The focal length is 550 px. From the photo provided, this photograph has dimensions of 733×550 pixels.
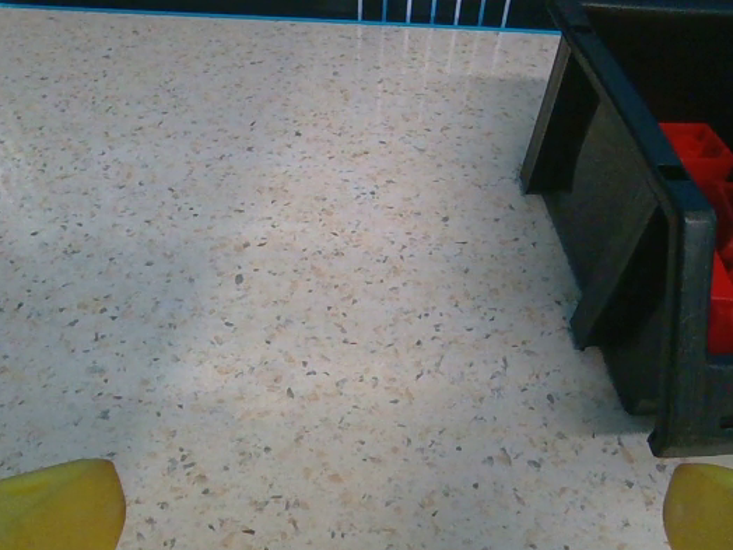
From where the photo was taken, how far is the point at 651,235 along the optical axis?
154mm

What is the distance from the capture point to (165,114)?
302 mm

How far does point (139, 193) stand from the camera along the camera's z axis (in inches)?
10.02

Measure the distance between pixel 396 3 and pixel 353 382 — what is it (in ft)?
1.086

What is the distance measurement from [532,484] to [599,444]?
2.9 cm

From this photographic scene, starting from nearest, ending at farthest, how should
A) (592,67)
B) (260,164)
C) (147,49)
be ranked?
(592,67) < (260,164) < (147,49)

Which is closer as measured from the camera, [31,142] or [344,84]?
[31,142]

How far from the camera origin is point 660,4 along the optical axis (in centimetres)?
22.6

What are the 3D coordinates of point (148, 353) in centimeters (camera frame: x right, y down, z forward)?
(-7.7, 2.8, 19.5)

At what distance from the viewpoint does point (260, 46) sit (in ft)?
1.184

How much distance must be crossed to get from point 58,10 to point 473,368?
38.4 cm

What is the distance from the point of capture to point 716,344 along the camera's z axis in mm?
173

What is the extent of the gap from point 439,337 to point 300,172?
116mm

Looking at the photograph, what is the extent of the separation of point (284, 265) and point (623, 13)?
6.89 inches

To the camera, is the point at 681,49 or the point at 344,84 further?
the point at 344,84

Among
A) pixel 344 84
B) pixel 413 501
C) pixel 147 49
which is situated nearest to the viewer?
pixel 413 501

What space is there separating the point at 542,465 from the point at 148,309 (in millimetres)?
151

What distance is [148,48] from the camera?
0.353 meters

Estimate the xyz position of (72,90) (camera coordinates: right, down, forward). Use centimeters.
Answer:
(-16.7, -10.5, 31.5)

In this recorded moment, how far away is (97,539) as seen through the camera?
87 mm

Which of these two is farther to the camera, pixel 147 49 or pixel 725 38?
pixel 147 49

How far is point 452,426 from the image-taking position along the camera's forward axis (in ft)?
0.585

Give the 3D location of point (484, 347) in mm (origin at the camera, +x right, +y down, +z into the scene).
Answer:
(44, 27, 201)
